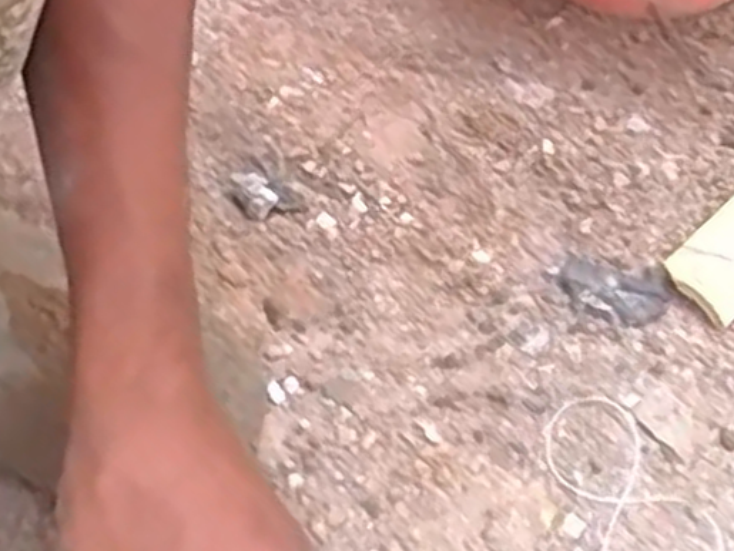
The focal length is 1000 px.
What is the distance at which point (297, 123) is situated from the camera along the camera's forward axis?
1.784 ft

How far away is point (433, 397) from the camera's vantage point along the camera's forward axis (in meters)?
0.48

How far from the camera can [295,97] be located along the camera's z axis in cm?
55.4

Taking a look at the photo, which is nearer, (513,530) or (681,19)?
(513,530)

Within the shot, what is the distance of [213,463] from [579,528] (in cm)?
18.5

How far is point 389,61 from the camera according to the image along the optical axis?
1.884 feet

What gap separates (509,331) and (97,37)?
0.25 m

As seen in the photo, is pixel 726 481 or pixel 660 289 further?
pixel 660 289

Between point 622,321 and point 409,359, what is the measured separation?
4.10 inches

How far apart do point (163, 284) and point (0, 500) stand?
166mm

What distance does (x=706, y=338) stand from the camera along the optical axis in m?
0.47

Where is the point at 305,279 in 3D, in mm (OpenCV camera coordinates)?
(-31, 2, 508)

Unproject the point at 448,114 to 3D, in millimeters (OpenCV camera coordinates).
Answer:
(45, -89, 550)

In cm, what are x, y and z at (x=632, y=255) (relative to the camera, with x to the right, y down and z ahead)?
(13.5, -1.0, 50.4)

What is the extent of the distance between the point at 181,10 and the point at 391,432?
0.704ft

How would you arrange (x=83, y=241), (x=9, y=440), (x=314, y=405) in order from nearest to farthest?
(x=83, y=241), (x=9, y=440), (x=314, y=405)

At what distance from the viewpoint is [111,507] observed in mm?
312

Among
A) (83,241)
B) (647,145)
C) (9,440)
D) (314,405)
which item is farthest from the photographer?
(647,145)

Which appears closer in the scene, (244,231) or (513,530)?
(513,530)

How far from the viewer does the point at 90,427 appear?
31.4 centimetres

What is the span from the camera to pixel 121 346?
1.034ft

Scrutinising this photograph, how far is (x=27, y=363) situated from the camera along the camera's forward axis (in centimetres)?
41.8

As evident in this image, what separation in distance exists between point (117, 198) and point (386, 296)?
0.21 meters
